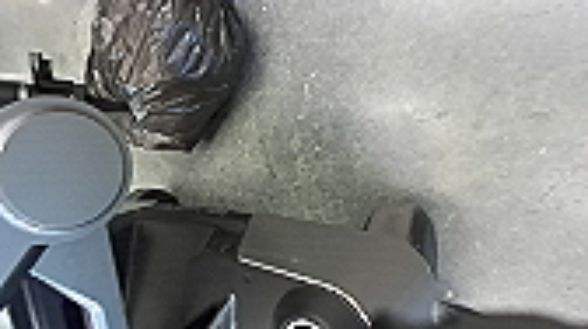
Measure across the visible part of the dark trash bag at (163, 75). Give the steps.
Physical size ≈ 24.4 cm
Endpoints: (89, 75), (239, 75)
Size in pixels = 239 − 89 = 150 px
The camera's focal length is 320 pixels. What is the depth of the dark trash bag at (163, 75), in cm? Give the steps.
Distance = focal length × physical size / size in pixels = 320 × 24.4 / 150 = 52.1 cm
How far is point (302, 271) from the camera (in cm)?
28.7
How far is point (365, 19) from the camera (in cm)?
48.9
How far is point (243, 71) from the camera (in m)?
0.626
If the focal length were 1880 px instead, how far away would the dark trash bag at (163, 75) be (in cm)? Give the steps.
Distance = focal length × physical size / size in pixels = 1880 × 24.4 / 150 = 305.8 cm
